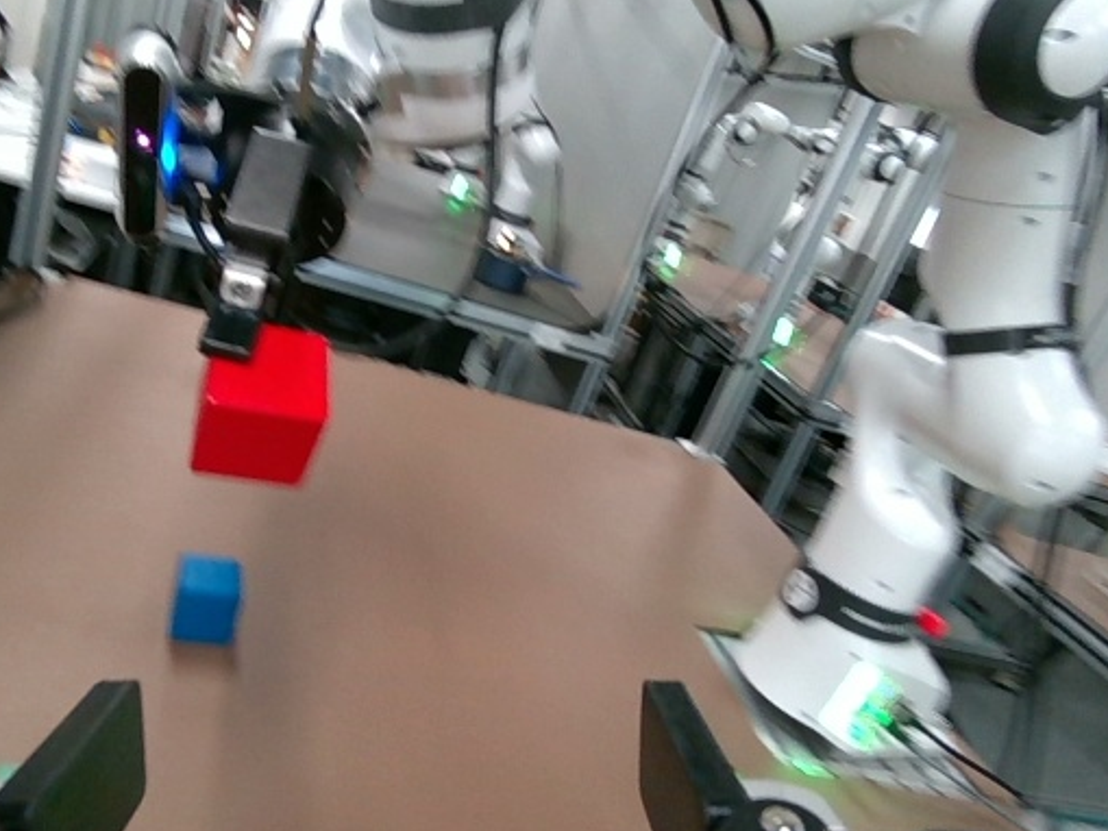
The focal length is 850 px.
breadth of the blue block near [207, 581]:
1.9 inches
the blue block near [207, 581] camera range:
26.5 inches
